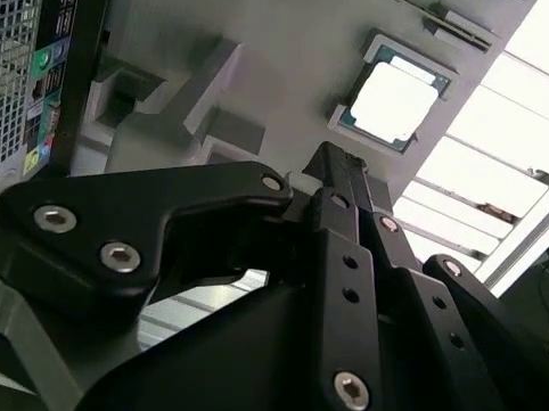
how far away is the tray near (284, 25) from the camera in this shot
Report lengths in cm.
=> 26.4 cm.
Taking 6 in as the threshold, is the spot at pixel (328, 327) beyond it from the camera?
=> No.
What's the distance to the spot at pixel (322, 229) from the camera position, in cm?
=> 10.4 cm.
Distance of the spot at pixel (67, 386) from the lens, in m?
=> 0.065 m.
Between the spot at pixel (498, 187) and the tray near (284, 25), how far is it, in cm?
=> 19.0 cm.
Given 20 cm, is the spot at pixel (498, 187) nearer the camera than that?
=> No.
